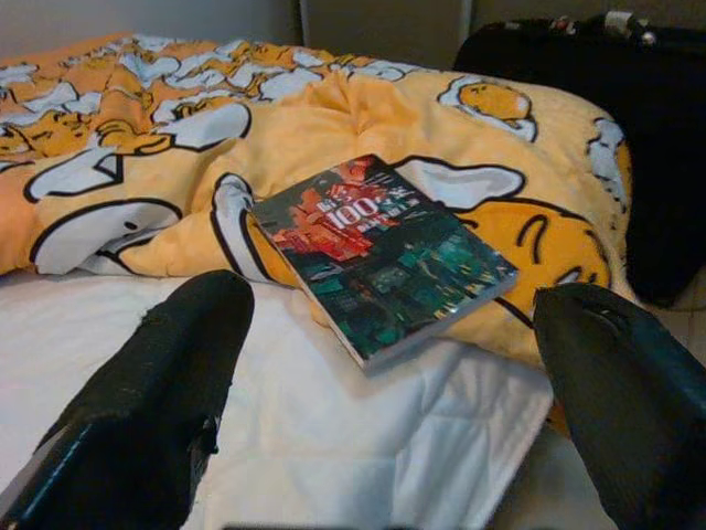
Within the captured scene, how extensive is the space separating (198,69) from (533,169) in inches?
28.51

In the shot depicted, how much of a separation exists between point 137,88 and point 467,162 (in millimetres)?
624

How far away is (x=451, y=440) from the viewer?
328 millimetres

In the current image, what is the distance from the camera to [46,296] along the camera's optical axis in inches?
14.88

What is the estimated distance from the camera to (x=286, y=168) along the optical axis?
0.48 meters

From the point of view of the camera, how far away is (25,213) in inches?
14.59

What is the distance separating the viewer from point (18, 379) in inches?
12.44

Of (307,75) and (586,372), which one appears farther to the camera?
(307,75)

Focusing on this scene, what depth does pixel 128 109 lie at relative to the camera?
682mm

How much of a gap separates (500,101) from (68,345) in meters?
0.63

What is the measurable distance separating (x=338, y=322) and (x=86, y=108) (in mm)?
663

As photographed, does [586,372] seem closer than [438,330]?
Yes

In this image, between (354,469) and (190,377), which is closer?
(190,377)

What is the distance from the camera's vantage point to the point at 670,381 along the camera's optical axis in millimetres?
66

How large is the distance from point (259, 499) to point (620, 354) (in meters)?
0.24

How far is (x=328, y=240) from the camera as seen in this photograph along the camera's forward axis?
378mm

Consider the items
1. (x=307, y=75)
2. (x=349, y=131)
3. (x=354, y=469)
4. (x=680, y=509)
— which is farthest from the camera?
(x=307, y=75)

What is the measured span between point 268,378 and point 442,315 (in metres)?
0.13

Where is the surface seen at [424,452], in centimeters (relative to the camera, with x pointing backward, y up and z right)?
(-30.8, -12.8, 4.6)

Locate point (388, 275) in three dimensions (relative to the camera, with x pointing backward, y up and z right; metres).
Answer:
(-0.349, -0.008, 0.024)

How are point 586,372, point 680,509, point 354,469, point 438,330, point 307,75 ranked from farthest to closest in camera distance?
point 307,75 > point 438,330 > point 354,469 > point 586,372 > point 680,509

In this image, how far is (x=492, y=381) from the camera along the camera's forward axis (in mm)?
367

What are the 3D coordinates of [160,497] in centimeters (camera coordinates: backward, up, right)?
(-6.4, -3.3, -2.8)
